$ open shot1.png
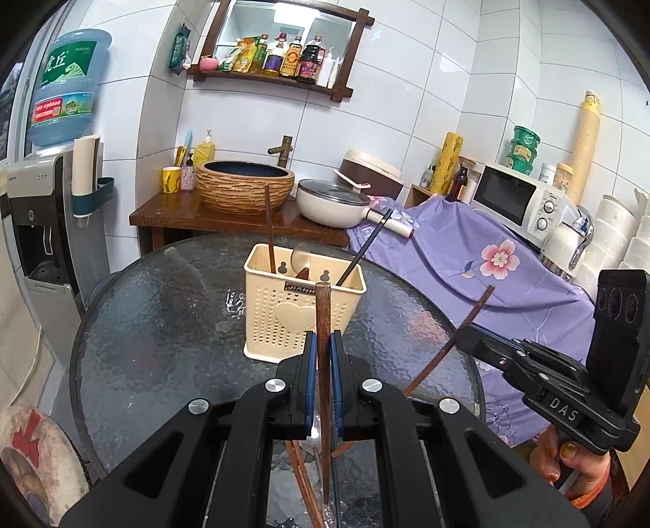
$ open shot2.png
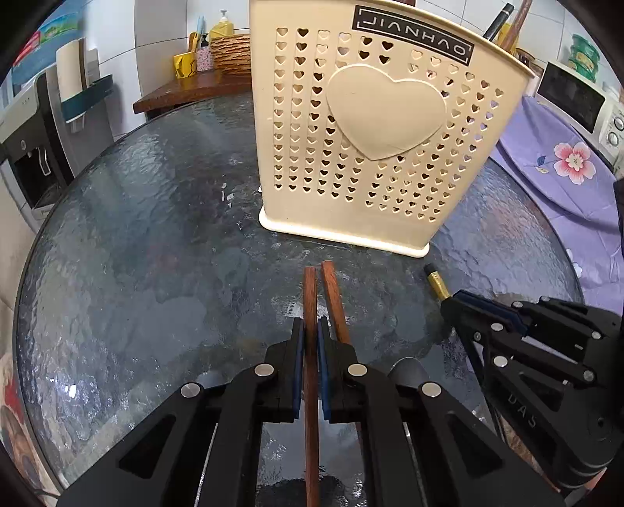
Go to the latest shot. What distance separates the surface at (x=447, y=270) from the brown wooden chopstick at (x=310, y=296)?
118 mm

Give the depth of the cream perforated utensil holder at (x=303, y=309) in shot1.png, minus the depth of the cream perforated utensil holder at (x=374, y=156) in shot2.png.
183 mm

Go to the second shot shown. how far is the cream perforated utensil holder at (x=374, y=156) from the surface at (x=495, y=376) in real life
119 mm

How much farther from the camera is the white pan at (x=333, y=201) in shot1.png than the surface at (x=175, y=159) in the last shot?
584 mm

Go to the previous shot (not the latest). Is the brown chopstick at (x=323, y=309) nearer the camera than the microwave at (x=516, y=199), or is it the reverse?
the brown chopstick

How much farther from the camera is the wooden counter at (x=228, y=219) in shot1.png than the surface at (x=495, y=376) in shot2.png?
692 mm

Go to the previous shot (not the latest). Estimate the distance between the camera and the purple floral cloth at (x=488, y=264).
774 mm

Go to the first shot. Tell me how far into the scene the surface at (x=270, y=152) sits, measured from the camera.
942 mm

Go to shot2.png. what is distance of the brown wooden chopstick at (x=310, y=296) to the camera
137 mm

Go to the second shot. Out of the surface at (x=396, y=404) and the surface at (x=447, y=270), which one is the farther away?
the surface at (x=447, y=270)

